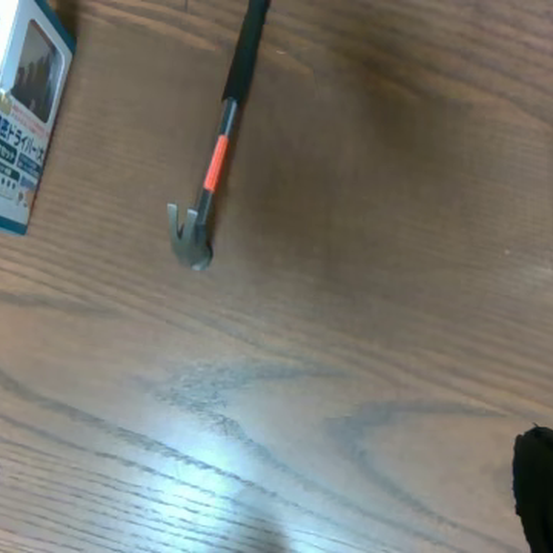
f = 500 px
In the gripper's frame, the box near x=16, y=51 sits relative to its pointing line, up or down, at 2.5 inches up.
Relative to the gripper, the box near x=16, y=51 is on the left.
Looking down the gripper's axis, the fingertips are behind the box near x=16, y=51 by 8.4 inches.
